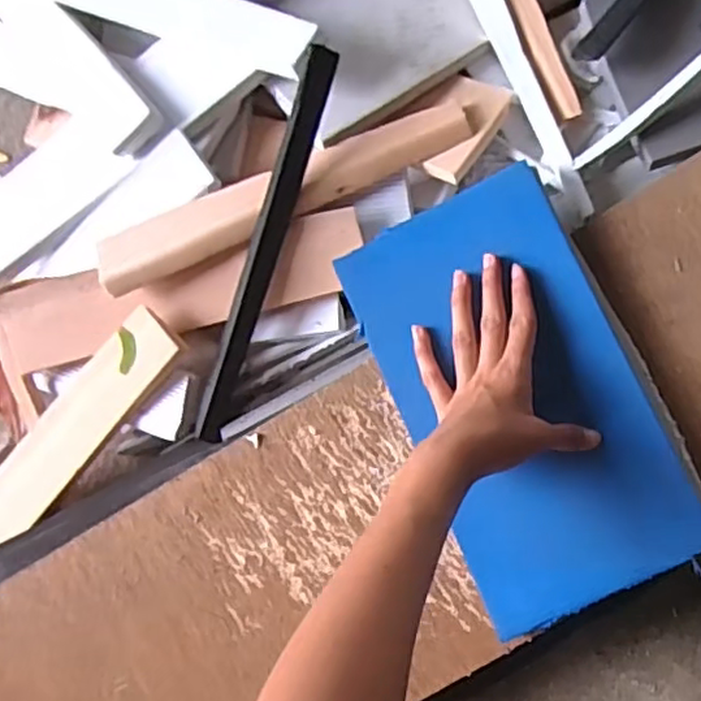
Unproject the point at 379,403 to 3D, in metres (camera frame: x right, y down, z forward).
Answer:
(0.024, 0.041, 0.528)

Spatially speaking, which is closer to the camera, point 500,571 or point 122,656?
point 500,571

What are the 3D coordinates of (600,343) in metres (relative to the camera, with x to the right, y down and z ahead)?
(0.165, -0.002, 0.462)

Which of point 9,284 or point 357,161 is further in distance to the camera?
point 9,284

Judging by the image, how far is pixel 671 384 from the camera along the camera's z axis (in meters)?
0.469

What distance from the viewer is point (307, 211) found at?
0.554 metres

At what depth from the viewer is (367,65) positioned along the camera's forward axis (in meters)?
0.588

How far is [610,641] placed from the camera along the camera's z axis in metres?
0.507

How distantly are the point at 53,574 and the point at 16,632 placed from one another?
5.1 cm

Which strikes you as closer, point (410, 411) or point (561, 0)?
point (410, 411)

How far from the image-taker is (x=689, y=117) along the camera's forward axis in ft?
1.689

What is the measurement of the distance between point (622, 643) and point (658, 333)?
0.233 m

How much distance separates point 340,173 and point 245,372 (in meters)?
0.164

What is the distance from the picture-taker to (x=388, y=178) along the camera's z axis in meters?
0.551

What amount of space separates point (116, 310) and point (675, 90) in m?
0.456

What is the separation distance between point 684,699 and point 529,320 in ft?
0.997

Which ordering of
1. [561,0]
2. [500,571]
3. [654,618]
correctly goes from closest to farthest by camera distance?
[500,571] → [654,618] → [561,0]

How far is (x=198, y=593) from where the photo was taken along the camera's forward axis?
53.3 centimetres

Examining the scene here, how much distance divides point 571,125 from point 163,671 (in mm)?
492

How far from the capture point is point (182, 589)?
0.538 meters

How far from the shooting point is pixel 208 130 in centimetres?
60.1

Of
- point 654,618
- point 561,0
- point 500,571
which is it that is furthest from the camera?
point 561,0

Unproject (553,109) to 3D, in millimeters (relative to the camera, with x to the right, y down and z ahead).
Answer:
(149, -168, 530)
